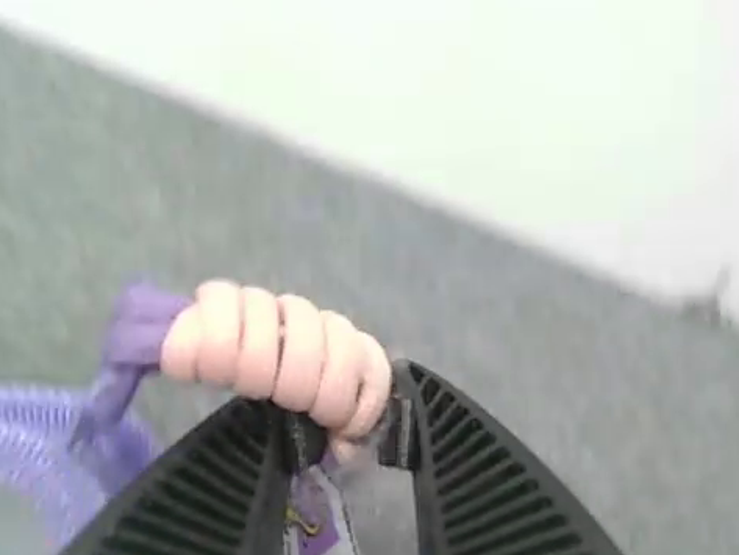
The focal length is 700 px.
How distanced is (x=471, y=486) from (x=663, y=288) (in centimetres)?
54.8

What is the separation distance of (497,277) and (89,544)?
45.3 centimetres

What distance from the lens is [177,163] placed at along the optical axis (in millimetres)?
452

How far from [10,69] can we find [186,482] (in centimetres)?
43.1

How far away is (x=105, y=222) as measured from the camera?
397mm

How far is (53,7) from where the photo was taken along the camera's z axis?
0.462 meters

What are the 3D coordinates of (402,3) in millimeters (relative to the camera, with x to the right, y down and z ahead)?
(21, -174, 441)

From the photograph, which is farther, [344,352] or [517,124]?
[517,124]

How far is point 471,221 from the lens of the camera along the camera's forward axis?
0.545 metres

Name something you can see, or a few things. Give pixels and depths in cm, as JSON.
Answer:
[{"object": "pink coil charm", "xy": [280, 346], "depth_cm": 10.0}]

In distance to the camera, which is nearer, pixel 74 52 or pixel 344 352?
pixel 344 352

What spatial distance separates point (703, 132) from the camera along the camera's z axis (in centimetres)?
48.6

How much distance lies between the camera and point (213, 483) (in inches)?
3.72

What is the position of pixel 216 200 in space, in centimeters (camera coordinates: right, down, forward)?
(-9.5, -4.8, 44.4)

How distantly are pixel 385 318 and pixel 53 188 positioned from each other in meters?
0.202

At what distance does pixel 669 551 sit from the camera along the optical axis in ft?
1.344

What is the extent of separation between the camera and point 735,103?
469 millimetres
